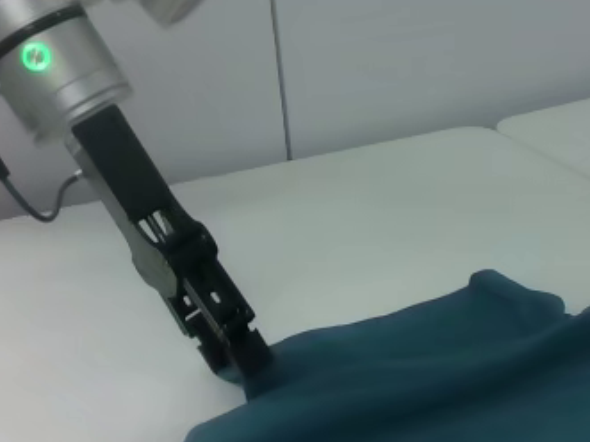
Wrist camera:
For point <255, 40> versus point <291, 282>, the deeper object is point <255, 40>.
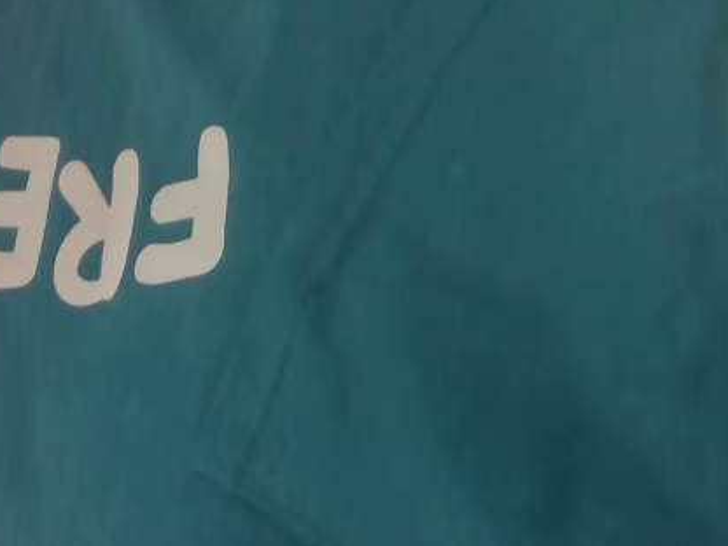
For point <81, 11> versus point <527, 340>, the deeper object is point <81, 11>.
